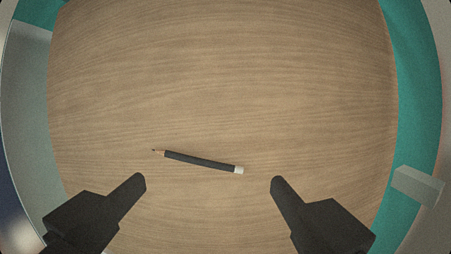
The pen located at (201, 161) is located 12 centimeters from the end effector's fingertips.
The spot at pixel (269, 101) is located 16 centimeters from the end effector's fingertips.
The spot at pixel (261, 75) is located 17 centimeters from the end effector's fingertips.
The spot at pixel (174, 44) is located 19 centimeters from the end effector's fingertips.
